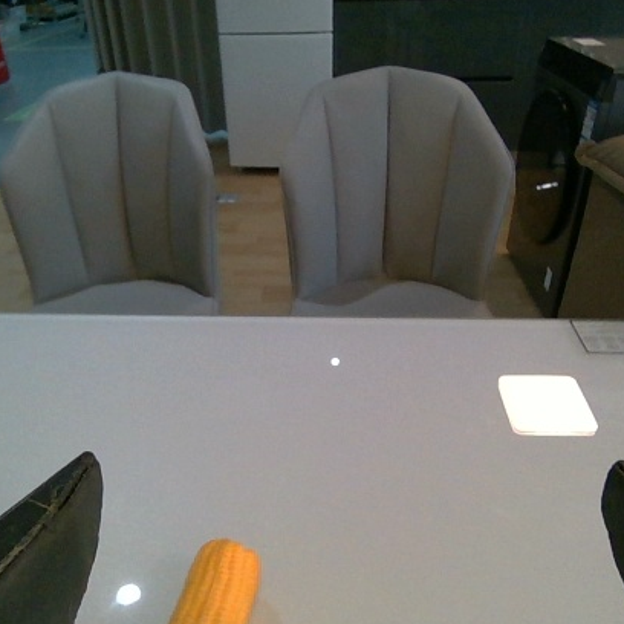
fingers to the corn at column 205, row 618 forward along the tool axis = 17 centimetres
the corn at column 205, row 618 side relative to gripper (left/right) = left
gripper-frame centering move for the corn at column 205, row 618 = left by 7 centimetres / down by 28 centimetres
